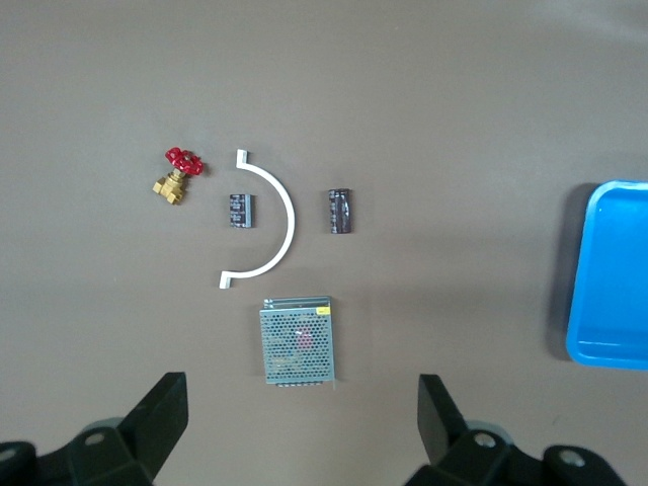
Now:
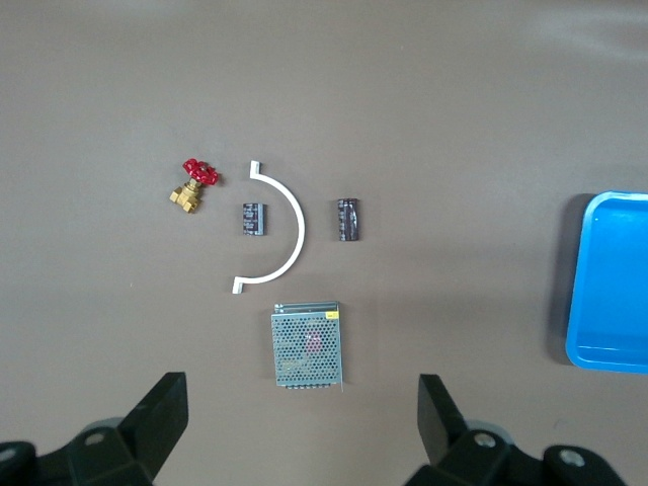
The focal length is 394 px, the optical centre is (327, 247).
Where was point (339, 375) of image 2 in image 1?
[331, 372]
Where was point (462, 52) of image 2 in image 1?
[460, 32]
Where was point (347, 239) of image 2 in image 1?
[339, 231]
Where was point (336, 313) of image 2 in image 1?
[328, 308]
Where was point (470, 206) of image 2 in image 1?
[467, 196]
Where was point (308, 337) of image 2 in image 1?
[298, 334]
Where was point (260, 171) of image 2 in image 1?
[248, 160]
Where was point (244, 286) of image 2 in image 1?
[232, 280]
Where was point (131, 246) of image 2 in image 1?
[113, 239]
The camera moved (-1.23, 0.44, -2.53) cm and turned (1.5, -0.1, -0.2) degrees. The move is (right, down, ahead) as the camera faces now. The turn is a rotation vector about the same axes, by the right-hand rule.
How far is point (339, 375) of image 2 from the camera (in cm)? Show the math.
Match in image 1: (331, 372)
Lens distortion: small
Corrected for the turn = (331, 372) rotated by (-1.5, 0.1, 0.2) degrees = (331, 383)
Parallax in x = 331 - 339 = -8 px, too small to triangulate
Estimated depth ≈ 58.5 cm
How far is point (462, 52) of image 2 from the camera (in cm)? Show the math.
Match in image 1: (460, 32)
Lens distortion: small
Corrected for the turn = (460, 32) rotated by (-1.5, 0.1, 0.2) degrees = (460, 46)
Parallax in y = 46 - 52 = -6 px, too small to triangulate
Estimated depth ≈ 56.9 cm
